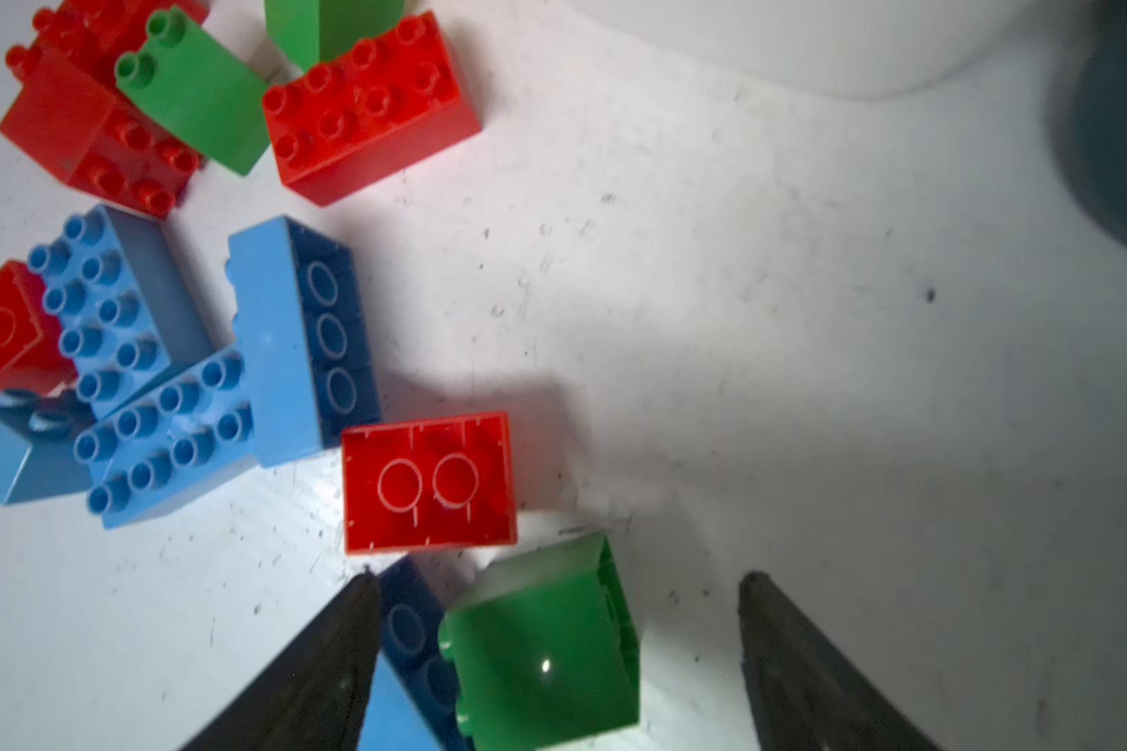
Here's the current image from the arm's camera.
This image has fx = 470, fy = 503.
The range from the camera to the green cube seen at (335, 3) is 14 cm.
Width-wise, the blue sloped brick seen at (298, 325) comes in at 4 cm.
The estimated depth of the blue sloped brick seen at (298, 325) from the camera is 13 cm.
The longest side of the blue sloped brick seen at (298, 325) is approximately 6 cm.
